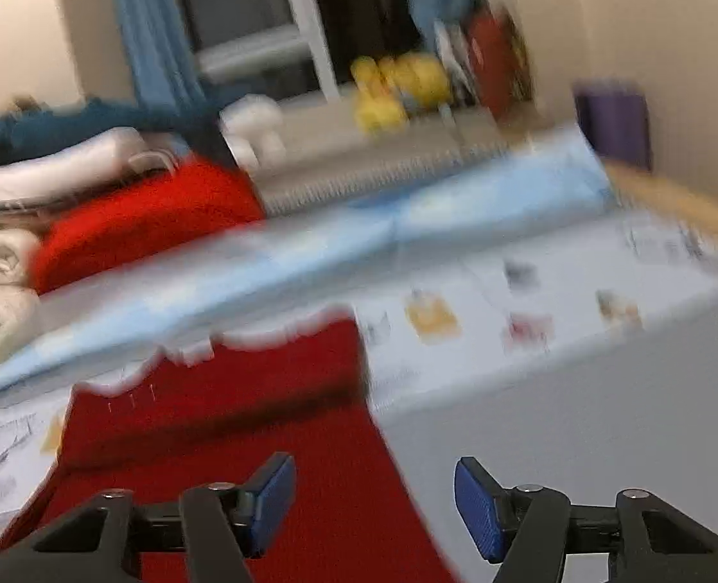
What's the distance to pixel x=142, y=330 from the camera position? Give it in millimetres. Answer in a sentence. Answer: Along the camera's viewing axis, pixel x=142, y=330 is 883 millimetres out.
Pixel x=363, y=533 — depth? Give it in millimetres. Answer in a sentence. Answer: Pixel x=363, y=533 has a depth from the camera of 364 millimetres.
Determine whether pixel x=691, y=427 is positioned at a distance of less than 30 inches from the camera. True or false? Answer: True
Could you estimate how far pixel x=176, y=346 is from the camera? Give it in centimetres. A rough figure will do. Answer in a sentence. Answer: From where the picture was taken, pixel x=176, y=346 is about 79 centimetres away.
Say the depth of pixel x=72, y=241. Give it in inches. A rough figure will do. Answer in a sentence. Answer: The distance from the camera to pixel x=72, y=241 is 36 inches.
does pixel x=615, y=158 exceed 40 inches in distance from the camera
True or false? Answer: True
